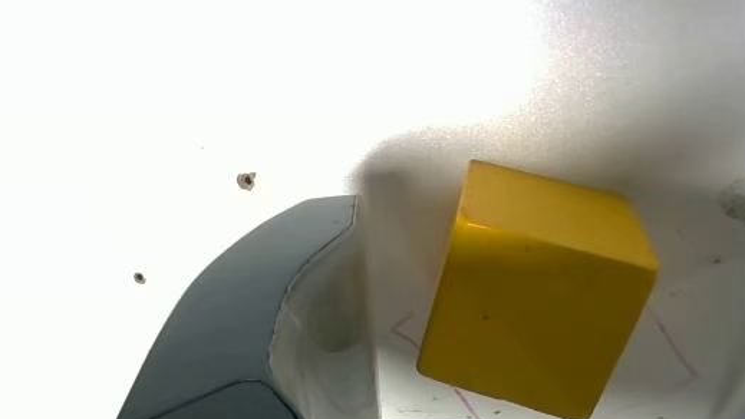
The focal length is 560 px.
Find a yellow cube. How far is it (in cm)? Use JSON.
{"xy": [551, 266], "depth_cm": 10.9}
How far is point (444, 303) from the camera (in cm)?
11.7
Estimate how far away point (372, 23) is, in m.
0.136
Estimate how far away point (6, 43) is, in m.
0.164
